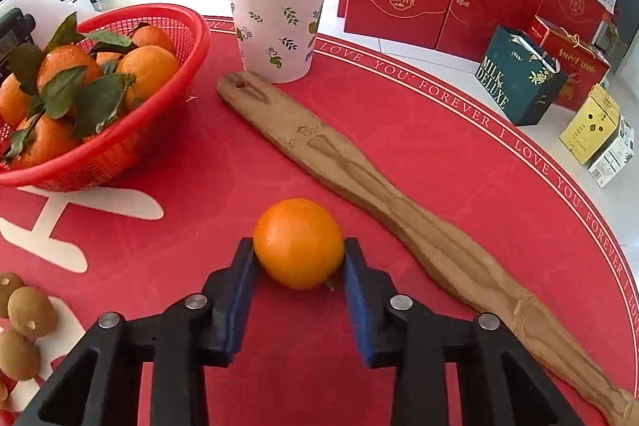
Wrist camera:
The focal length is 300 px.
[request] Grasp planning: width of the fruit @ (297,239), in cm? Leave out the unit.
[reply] 3.4
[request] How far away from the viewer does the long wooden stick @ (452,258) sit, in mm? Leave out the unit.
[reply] 120
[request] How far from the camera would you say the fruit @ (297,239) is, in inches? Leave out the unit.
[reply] 4.0
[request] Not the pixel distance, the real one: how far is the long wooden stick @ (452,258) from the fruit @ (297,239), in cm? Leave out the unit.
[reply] 7.6
